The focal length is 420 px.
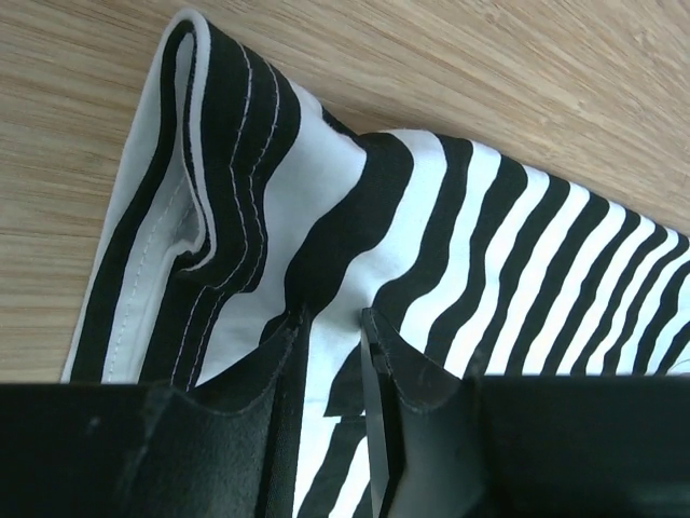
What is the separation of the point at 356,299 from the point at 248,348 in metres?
0.041

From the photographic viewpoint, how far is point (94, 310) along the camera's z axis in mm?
115

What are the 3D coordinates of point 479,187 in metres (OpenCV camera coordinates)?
(0.051, -0.028, 0.161)

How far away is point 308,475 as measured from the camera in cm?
18.8

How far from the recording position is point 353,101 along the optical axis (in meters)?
0.128

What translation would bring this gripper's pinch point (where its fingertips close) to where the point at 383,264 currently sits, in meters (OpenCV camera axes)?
(0.017, -0.017, 0.003)

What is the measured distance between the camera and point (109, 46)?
94 mm

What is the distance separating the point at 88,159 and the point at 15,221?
2.2cm

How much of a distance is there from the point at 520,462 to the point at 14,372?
0.434ft

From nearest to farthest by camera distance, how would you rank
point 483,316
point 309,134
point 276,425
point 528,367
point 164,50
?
point 276,425 < point 164,50 < point 309,134 < point 483,316 < point 528,367

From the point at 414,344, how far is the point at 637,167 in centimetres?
15.7

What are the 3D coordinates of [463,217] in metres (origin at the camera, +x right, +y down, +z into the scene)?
(0.045, -0.017, 0.164)

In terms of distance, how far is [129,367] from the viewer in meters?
0.126

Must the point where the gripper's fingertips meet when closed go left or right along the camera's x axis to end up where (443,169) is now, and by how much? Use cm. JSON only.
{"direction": "right", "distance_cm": 3.7}

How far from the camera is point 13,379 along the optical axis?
11.3 centimetres

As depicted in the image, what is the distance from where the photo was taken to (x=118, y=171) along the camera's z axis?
0.105m

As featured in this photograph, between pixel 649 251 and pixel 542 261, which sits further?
pixel 649 251

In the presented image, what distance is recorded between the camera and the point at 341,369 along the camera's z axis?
0.167m

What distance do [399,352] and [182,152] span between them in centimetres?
7.4

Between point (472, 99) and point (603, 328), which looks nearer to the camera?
point (472, 99)

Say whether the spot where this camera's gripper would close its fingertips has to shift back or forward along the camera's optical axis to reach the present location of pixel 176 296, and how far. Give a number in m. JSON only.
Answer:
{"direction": "back", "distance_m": 0.026}

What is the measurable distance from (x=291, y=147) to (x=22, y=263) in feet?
0.243

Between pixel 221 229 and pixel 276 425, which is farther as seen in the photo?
pixel 221 229

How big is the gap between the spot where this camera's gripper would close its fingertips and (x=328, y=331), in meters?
0.010

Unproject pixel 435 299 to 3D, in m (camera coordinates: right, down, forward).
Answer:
(0.037, 0.016, 0.177)

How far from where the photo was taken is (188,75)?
10.1 centimetres

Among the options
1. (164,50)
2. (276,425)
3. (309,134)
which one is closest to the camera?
(276,425)
